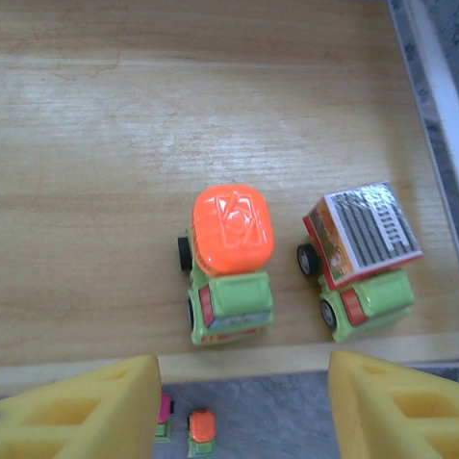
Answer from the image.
### Suppose a robot drags the grey-top truck located at <362, 257> a little to the left. Relative to the image, is that away from the centre or toward the centre? Format: JSON
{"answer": "toward the centre"}

### Which side of the grey-top truck located at <362, 257> is the inner side, facing the orange shelf truck located at <230, 262>, in the image, left or right? Format: JSON
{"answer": "left"}

